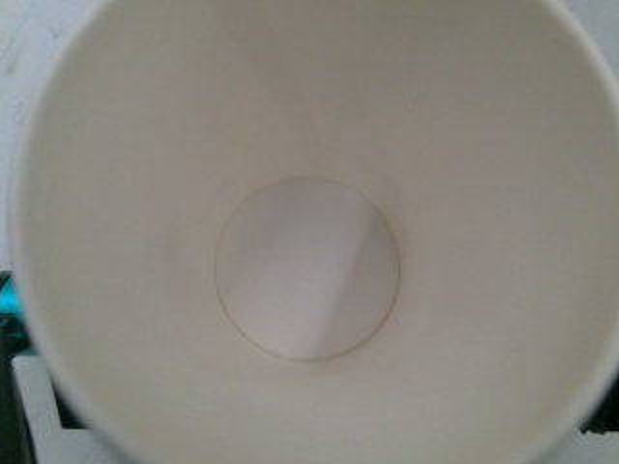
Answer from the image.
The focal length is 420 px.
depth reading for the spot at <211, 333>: 0.09 meters.
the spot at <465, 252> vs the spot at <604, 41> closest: The spot at <465, 252>.
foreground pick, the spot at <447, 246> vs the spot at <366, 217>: The spot at <447, 246>.
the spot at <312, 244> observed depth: 0.13 meters.
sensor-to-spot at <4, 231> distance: 0.13 meters.
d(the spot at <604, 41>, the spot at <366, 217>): 0.10 meters.
